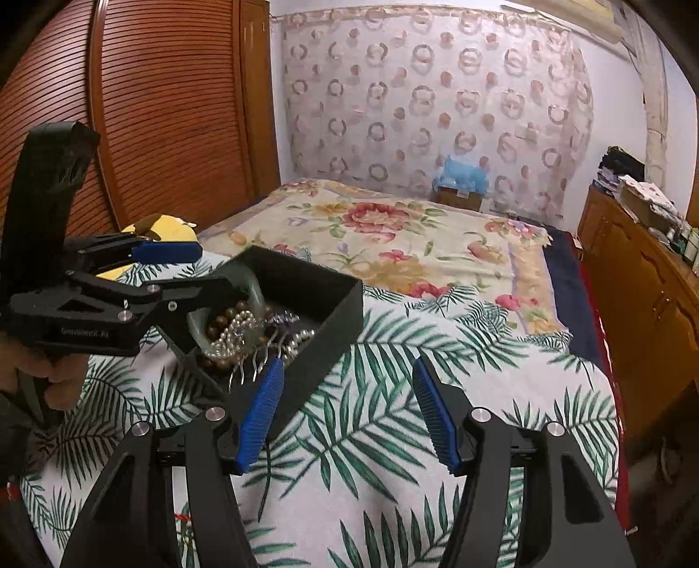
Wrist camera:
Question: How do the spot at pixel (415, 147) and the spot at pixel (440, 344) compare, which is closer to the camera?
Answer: The spot at pixel (440, 344).

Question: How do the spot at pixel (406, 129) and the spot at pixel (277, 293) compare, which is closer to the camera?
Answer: The spot at pixel (277, 293).

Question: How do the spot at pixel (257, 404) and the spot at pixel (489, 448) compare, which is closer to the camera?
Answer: The spot at pixel (489, 448).

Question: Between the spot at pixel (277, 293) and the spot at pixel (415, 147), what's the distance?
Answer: Roughly 183.9 cm.

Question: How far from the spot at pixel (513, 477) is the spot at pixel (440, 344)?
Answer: Roughly 13.0 cm.

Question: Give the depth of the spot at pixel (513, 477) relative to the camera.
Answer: Roughly 12.6 cm.

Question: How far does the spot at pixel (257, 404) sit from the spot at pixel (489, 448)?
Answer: Roughly 7.4 cm.

